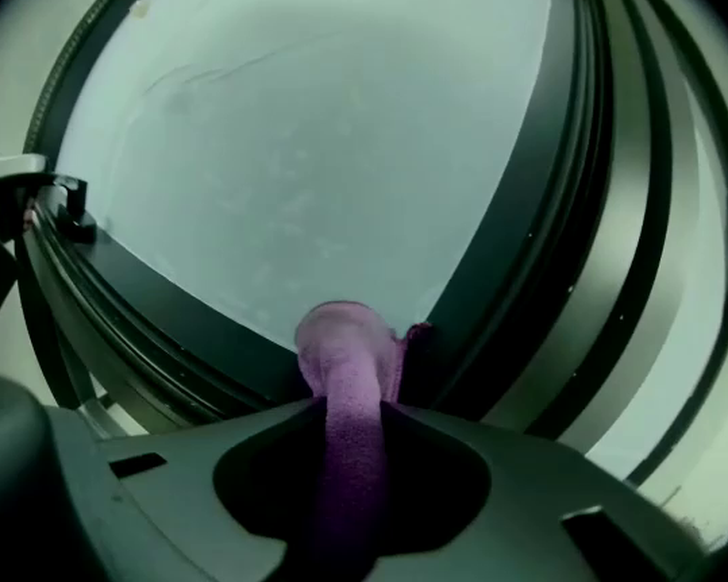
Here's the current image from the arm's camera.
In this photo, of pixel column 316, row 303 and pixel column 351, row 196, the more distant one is pixel column 316, row 303.
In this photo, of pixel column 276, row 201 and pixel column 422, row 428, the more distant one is pixel column 276, row 201.
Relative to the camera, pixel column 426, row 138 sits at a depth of 114 millimetres.
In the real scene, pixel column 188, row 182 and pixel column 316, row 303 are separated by 152 millimetres, point to point.
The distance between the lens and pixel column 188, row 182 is 129 millimetres.
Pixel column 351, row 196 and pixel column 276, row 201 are 53 millimetres apart.
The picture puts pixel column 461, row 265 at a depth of 133 millimetres.
